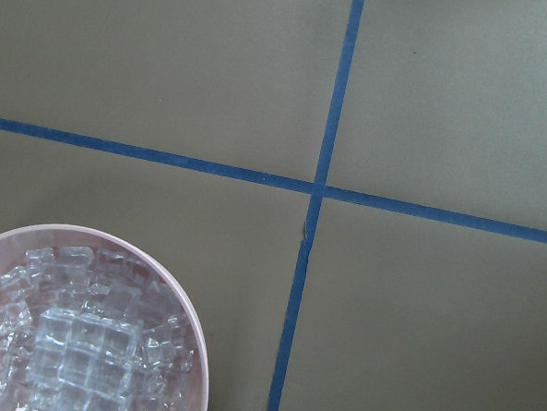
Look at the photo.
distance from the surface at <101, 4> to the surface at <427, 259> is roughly 36.7 centimeters
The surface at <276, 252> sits 36.5 centimeters from the camera.
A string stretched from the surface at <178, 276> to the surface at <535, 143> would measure 32.5 centimeters.
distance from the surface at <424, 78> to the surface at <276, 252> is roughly 19.8 centimeters
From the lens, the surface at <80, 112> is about 37.9 centimeters away.
